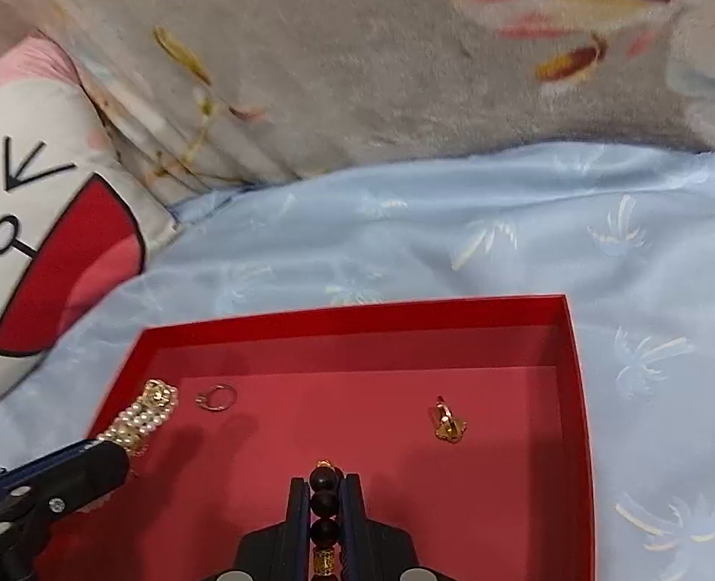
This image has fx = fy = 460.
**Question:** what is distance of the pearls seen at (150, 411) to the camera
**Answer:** ~170 mm

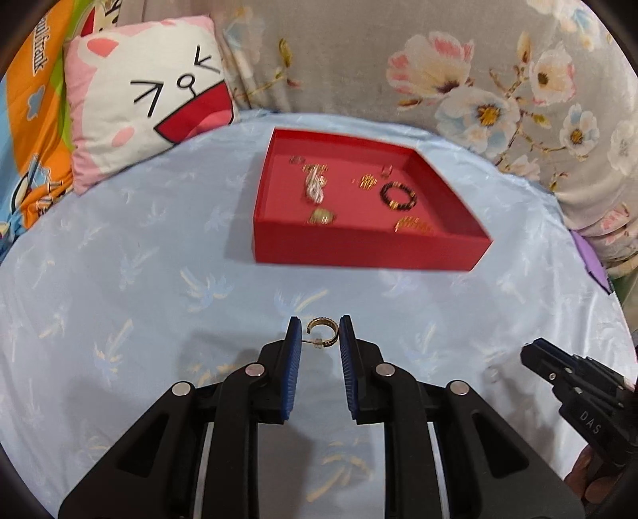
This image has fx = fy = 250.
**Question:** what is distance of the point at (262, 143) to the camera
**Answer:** ~385 mm

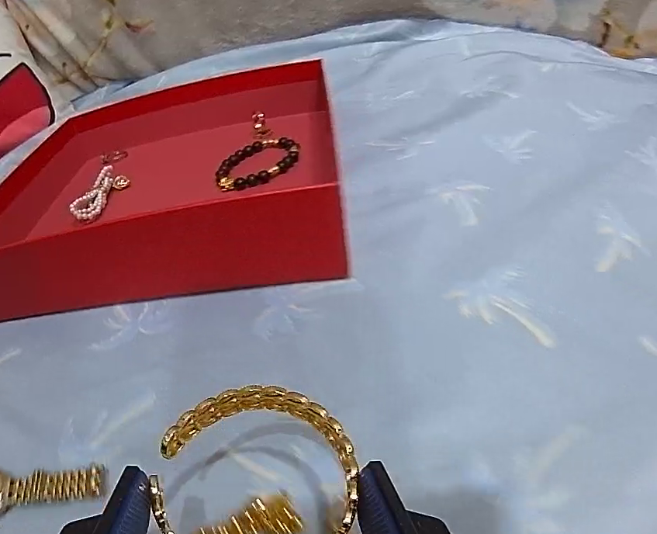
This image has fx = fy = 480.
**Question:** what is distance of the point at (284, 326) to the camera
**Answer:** ~208 mm

